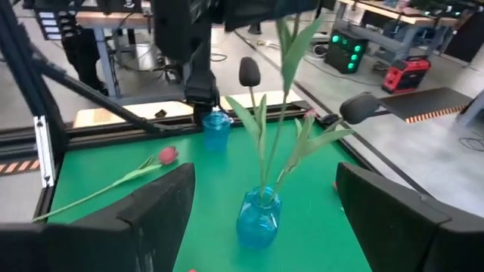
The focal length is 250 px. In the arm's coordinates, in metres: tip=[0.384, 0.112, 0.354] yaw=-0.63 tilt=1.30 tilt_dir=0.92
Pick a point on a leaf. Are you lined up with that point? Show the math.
Leaf: pixel (243, 112)
Going straight down, the gripper lands: below the image
Gap right in the image ~ -0.002 m
Gap up in the image ~ 0.224 m
Image right, in the arm's axes = (cos(yaw), sin(yaw)) = (cos(-0.63), sin(-0.63)) = (0.808, -0.589)
Image up, in the arm's axes = (-sin(yaw), cos(yaw)) = (0.589, 0.808)
Move = gap right * image right + gap up * image up = -0.002 * (0.808, -0.589) + 0.224 * (0.589, 0.808) = (0.130, 0.182) m
New position = tip + move = (0.384, 0.112) + (0.130, 0.182) = (0.514, 0.294) m
Length of the move = sqrt(0.130**2 + 0.182**2) = 0.224 m
Lined up (within 0.02 m)? 0.224 >= 0.02, so no
